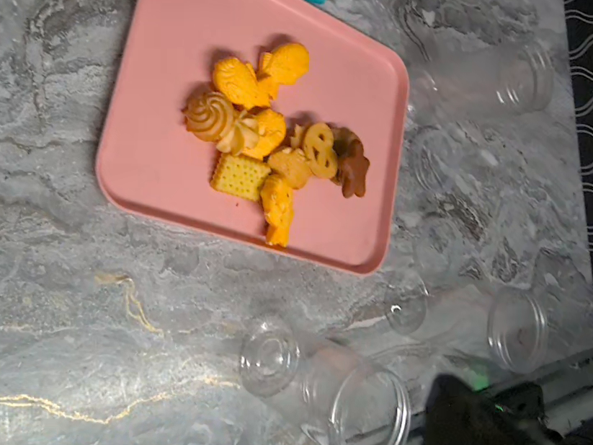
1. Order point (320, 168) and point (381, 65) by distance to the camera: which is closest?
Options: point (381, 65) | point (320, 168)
point (320, 168)
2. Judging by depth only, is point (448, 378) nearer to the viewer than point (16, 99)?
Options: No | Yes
Yes
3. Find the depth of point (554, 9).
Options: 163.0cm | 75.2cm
75.2cm
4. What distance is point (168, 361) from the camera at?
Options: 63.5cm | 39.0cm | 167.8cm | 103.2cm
39.0cm
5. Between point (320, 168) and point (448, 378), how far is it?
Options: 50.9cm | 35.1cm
35.1cm
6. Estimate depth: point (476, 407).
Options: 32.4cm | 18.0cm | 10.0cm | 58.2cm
10.0cm
